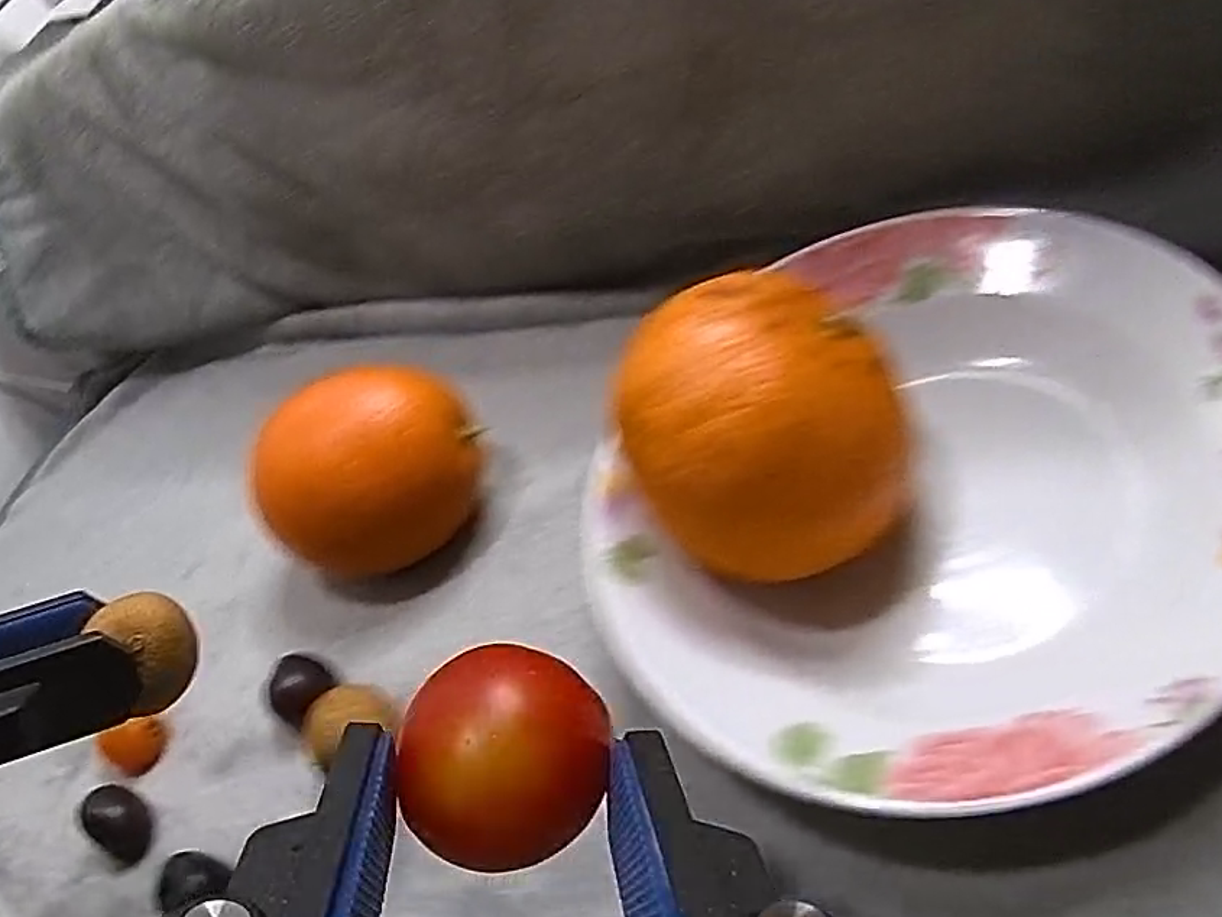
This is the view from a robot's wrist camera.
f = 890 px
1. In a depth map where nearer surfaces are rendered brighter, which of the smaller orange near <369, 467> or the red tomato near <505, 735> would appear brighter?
the red tomato
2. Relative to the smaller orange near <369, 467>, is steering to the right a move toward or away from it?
away from
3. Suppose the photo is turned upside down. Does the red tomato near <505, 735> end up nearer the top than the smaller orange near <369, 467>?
yes
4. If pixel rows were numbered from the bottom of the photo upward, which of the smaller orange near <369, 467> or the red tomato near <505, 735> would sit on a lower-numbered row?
the red tomato
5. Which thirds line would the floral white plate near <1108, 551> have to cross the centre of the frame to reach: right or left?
left
